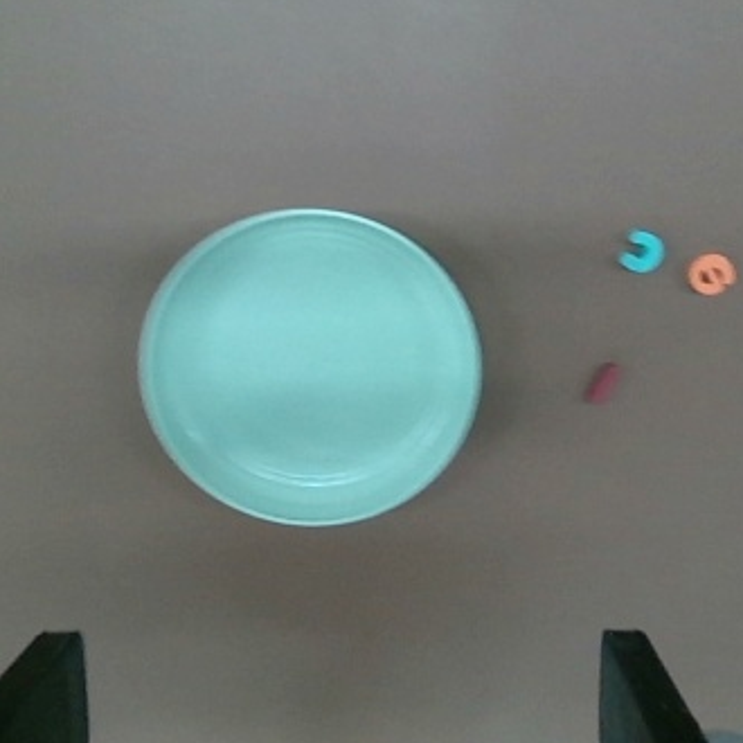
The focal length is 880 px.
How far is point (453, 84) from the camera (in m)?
0.50
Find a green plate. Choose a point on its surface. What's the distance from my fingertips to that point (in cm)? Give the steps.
Where the fingertips would meet: pixel (346, 650), depth ≈ 16.4 cm
Green plate: pixel (307, 345), depth ≈ 53.3 cm
Forward = object depth − fingertip depth = 53.3 − 16.4 = 36.9 cm
Right of the fingertips ≈ -4.7 cm
Down from the fingertips ≈ -4.7 cm
Straight-line distance = √(forward² + right² + down²) = √(36.9² + (-4.7)² + (-4.7)²) = 37.5 cm
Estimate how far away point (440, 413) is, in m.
0.54
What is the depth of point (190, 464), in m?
0.53
